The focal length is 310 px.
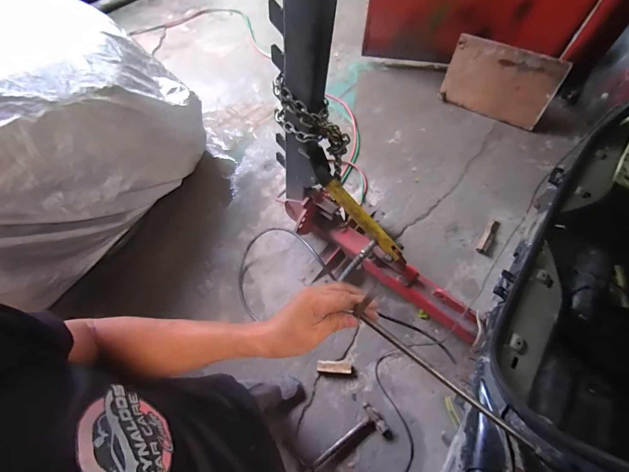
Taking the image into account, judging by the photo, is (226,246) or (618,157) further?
(226,246)

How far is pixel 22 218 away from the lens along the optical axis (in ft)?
3.736

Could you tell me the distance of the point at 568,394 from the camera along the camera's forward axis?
891mm

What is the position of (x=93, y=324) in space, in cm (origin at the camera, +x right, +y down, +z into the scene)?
(-27.5, 11.0, 39.6)

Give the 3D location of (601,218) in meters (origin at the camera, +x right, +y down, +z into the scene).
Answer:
(0.945, -0.059, 1.010)

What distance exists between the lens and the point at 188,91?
154.1 centimetres

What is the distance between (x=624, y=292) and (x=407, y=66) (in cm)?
206.9

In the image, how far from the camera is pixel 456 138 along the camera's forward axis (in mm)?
2073

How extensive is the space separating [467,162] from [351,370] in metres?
1.495

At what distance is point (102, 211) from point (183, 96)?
649mm

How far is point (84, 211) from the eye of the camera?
128.9 centimetres

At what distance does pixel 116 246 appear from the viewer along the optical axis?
156.6cm

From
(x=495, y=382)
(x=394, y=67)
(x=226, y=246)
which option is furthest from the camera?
(x=394, y=67)

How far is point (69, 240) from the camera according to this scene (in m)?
1.278

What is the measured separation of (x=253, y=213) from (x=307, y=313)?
55.97 inches

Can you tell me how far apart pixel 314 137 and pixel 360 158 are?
939 mm

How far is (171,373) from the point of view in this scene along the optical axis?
1.324 ft

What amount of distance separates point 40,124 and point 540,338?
1575 millimetres

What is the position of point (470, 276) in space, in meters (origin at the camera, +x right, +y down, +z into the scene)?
(0.758, 0.195, 1.508)

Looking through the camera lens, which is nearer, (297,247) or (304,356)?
(304,356)

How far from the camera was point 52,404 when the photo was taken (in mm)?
216

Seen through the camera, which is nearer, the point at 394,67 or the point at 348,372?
the point at 348,372

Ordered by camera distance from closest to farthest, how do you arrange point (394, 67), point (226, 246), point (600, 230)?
point (600, 230)
point (226, 246)
point (394, 67)
